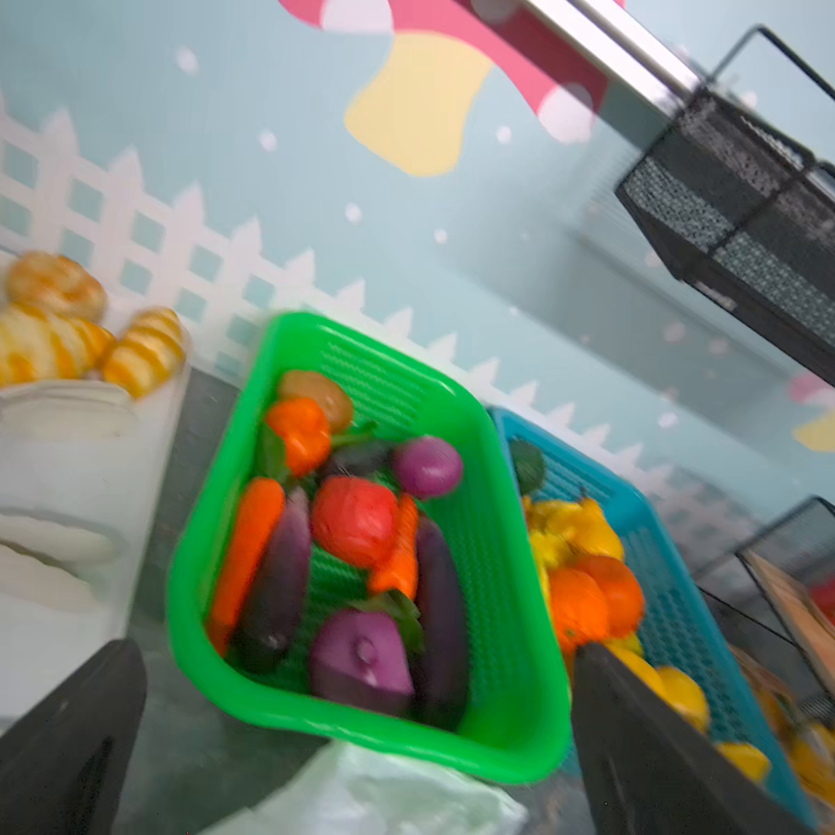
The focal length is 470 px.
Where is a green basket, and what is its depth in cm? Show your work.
Location: (514, 645)
Opposite edges: (204, 486), (550, 627)
Apparent size = sqrt((550 - 204)**2 + (627 - 486)**2) = 374 px
Actual size ~ 26.0 cm
Depth = focal length * actual size / apparent size = 470 * 26.0 / 374 = 32.7 cm
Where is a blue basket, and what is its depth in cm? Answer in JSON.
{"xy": [681, 636], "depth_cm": 49.7}
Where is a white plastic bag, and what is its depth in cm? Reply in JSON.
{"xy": [356, 792], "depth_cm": 23.5}
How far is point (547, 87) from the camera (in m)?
0.40
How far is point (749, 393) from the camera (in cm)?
56.3
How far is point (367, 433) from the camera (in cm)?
54.4
